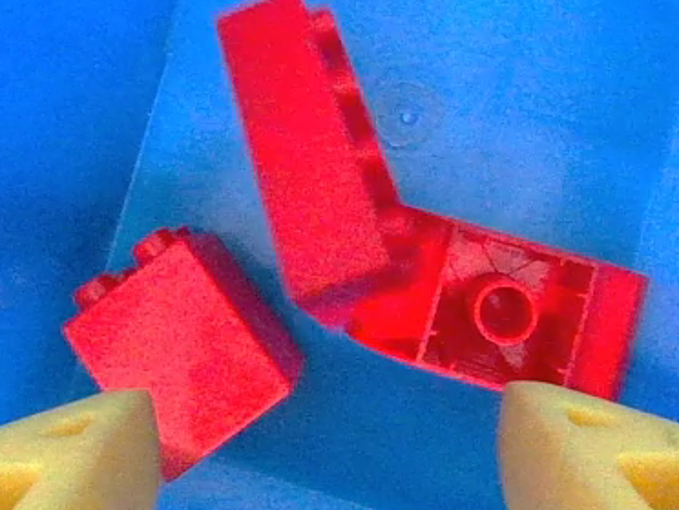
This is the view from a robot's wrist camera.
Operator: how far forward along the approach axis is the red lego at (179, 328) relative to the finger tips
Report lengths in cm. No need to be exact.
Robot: 5 centimetres.
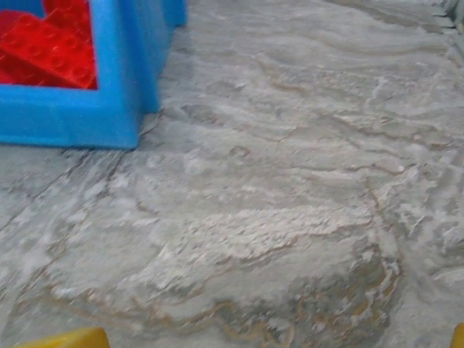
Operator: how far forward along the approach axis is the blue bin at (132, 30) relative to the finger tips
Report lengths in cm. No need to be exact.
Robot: 17 centimetres.
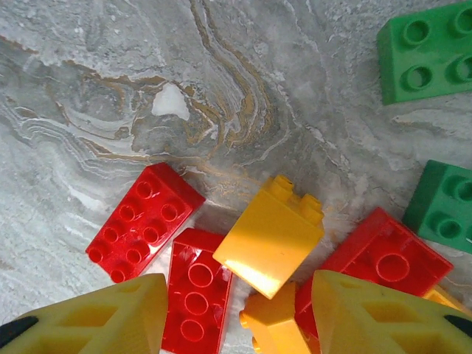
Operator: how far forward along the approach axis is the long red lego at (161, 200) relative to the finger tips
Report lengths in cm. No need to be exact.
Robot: 5 centimetres.
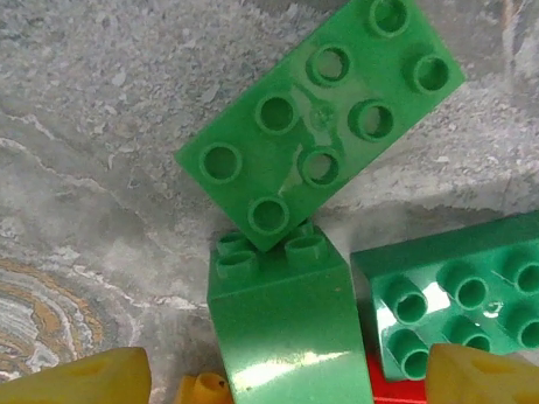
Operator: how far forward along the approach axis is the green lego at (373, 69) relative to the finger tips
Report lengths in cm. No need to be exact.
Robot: 4 centimetres.
